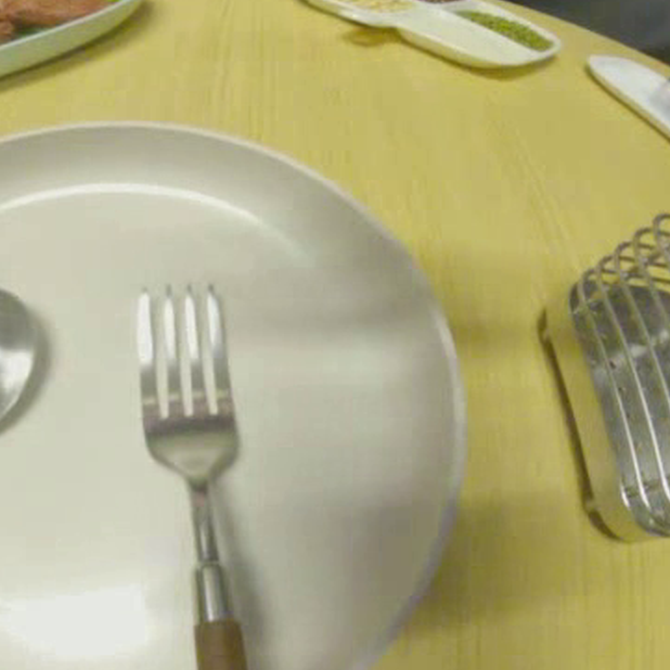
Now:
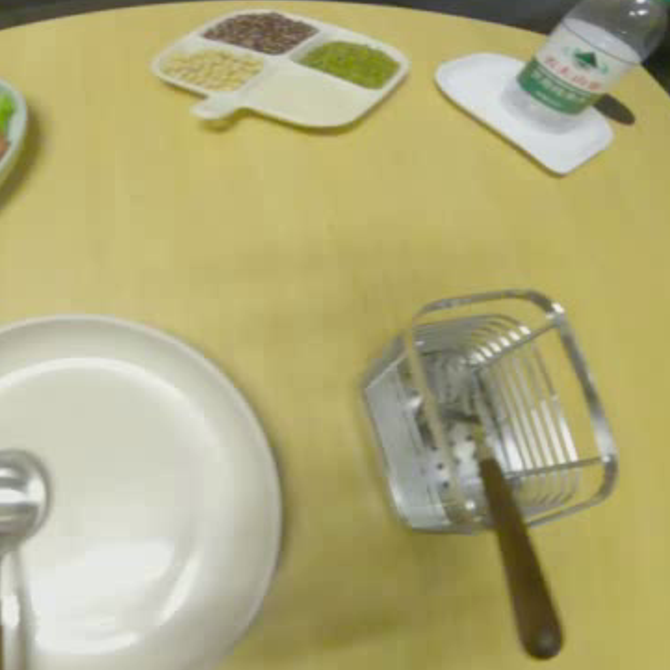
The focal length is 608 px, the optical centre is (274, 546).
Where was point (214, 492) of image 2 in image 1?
[327, 404]
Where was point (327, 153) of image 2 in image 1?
[480, 89]
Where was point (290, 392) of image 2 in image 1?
[445, 299]
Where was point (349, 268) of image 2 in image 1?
[514, 189]
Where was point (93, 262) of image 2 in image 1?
[189, 116]
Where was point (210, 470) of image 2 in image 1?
[326, 368]
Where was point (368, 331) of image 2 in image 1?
[548, 264]
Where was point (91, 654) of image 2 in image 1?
[50, 660]
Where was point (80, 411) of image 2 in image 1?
[128, 256]
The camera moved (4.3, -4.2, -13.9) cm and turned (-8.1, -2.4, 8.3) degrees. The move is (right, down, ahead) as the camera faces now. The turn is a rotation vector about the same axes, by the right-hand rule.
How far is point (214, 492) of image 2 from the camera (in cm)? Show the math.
Same point in image 1: (327, 404)
Lens distortion: too large to triangulate
Depth by eye ≈ 30.0 cm
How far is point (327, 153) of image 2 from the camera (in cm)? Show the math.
Same point in image 1: (480, 89)
Lens distortion: too large to triangulate
Depth by eye ≈ 32.1 cm
